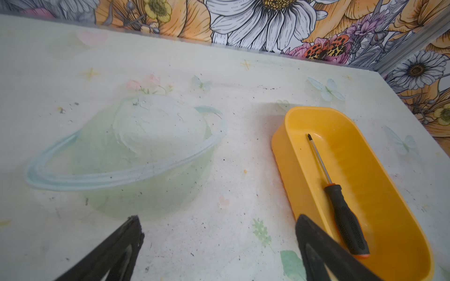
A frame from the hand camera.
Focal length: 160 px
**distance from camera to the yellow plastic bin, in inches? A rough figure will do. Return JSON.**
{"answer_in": 9}

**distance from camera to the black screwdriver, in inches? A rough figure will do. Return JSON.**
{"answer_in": 10}

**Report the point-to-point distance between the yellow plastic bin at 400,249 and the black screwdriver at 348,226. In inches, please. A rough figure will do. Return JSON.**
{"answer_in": 3}

